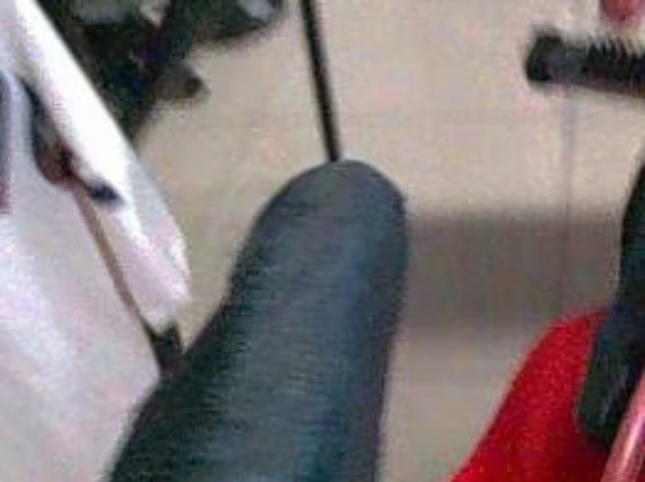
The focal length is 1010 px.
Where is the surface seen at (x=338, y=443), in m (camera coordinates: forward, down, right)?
(0.064, 0.013, 0.001)

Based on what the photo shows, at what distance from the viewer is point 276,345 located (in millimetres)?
70

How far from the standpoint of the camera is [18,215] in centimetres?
65.3

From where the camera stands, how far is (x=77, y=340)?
712mm

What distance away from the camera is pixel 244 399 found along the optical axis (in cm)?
6.6

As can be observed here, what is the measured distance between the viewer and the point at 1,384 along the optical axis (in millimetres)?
692

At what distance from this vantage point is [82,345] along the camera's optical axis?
0.71 m

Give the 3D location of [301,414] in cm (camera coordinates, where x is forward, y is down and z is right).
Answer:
(6.5, 1.1, -0.1)

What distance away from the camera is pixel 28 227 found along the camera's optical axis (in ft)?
2.17

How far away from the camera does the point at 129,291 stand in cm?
72.2

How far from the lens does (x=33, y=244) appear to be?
0.67 metres
